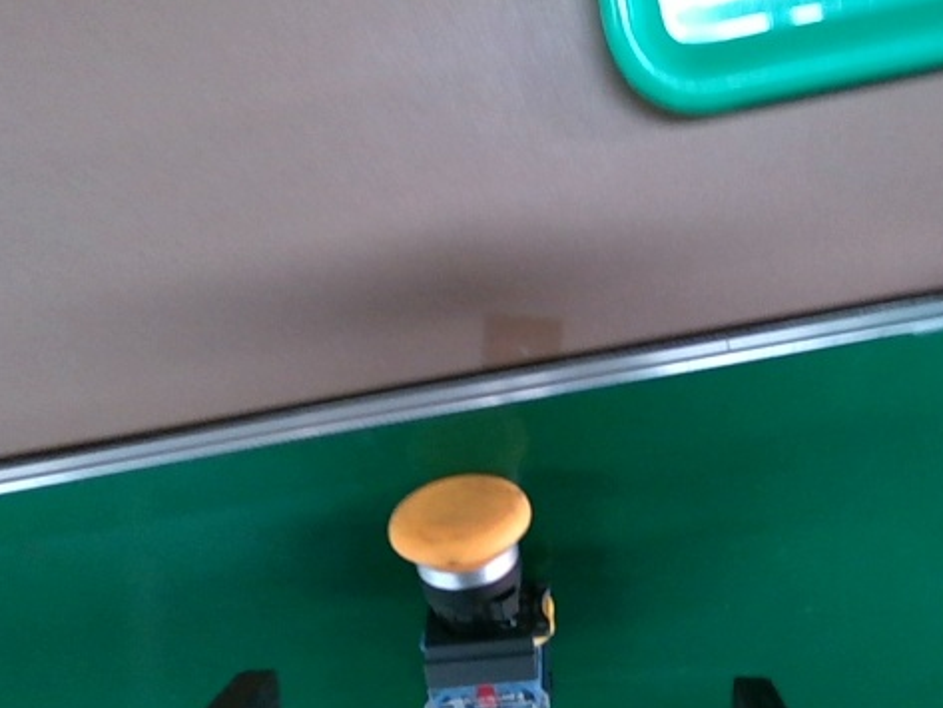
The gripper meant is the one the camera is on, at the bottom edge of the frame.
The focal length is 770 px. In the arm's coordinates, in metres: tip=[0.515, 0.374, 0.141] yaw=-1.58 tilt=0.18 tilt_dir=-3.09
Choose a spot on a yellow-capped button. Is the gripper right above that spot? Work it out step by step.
Yellow-capped button: at (459, 521)
Where the gripper would land: (520, 576)
Gap right in the picture ≈ -0.016 m
Gap up in the picture ≈ 0.017 m
Picture right, in the arm's axes = (cos(yaw), sin(yaw)) = (cos(-1.58), sin(-1.58)) = (-0.009, -1.000)
Picture up, in the arm's axes = (-sin(yaw), cos(yaw)) = (1.000, -0.009)
Move = gap right × picture right + gap up × picture up = -0.016 × (-0.009, -1.000) + 0.017 × (1.000, -0.009) = (0.017, 0.016) m
Target = tip + move = (0.515, 0.374) + (0.017, 0.016) = (0.532, 0.390) m
Distance to move = √(0.017² + 0.016²) = 0.023 m
Lined up (within 0.02 m)? 0.023 ≥ 0.02, so no
